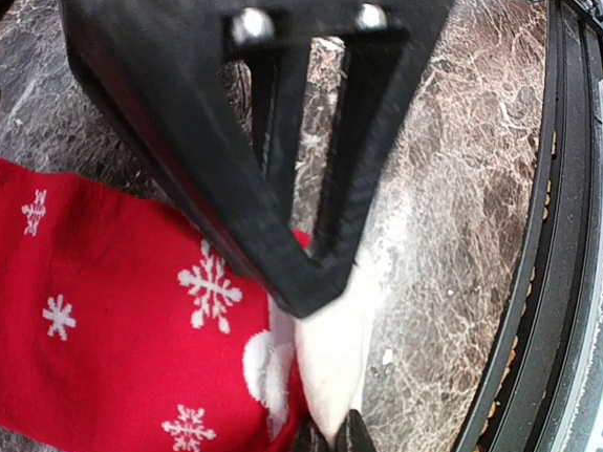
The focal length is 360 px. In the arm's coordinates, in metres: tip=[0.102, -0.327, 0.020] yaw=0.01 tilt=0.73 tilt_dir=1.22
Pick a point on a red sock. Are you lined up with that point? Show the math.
Red sock: pixel (128, 364)
Spot straight below the gripper: (317, 411)
Offset right in the image ≈ -0.055 m
Offset up in the image ≈ 0.015 m
Image right, in the arm's axes = (cos(yaw), sin(yaw)) = (cos(0.01), sin(0.01)) = (1.000, 0.010)
Image up, in the arm's axes = (-sin(yaw), cos(yaw)) = (-0.010, 1.000)
Move = offset right × image right + offset up × image up = -0.055 × (1.000, 0.010) + 0.015 × (-0.010, 1.000) = (-0.055, 0.014) m
Goal = tip + move = (0.102, -0.327) + (-0.055, 0.014) = (0.047, -0.313) m
Length of the move = √((-0.055)² + 0.014²) = 0.057 m
Lined up (within 0.02 m)? 0.057 ≥ 0.02, so no
